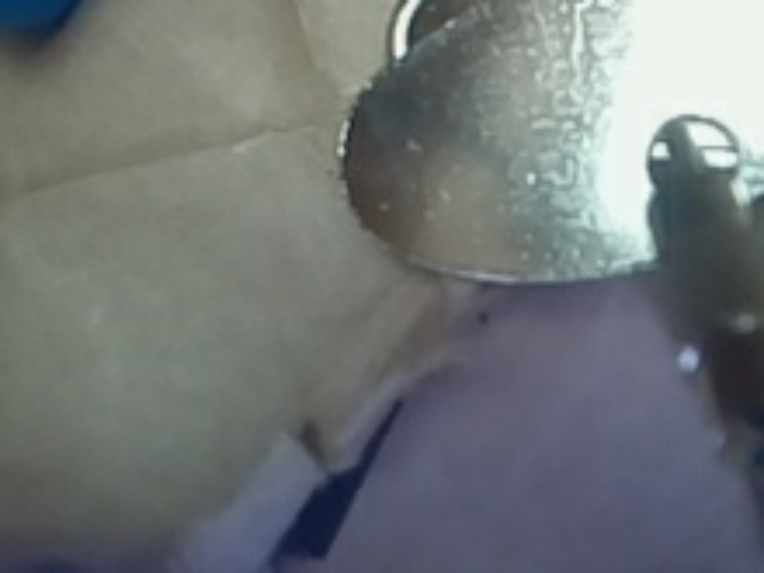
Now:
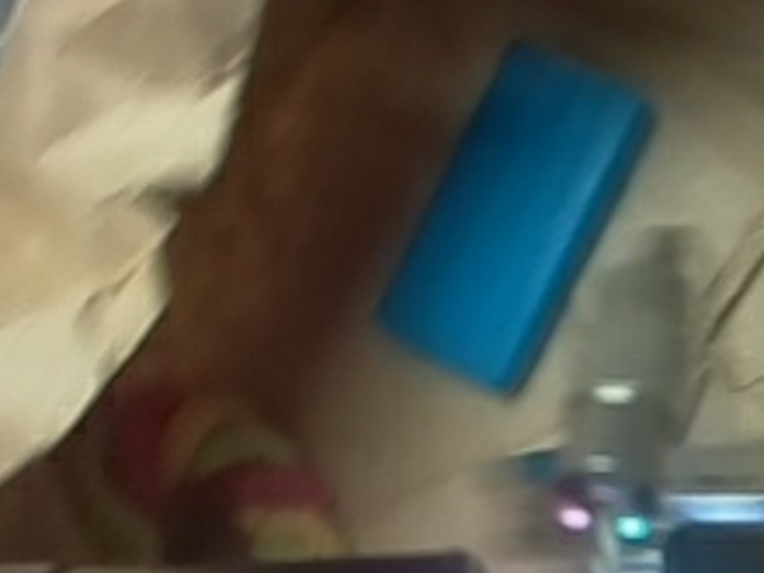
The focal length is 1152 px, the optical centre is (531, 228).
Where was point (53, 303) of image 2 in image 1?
out of view
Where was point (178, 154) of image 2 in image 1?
out of view
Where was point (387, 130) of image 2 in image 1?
out of view
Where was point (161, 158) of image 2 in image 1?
out of view
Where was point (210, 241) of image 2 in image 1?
out of view
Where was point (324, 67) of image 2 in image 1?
out of view
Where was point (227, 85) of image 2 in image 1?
out of view
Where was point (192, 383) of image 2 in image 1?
out of view
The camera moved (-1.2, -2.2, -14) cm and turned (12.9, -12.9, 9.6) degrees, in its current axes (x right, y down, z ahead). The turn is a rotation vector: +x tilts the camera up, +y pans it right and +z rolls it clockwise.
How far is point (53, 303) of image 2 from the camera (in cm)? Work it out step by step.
In image 1: out of view, so can't triangulate
Estimated depth ≈ 12.9 cm
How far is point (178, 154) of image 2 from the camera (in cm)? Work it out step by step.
In image 1: out of view, so can't triangulate
Estimated depth ≈ 13.0 cm
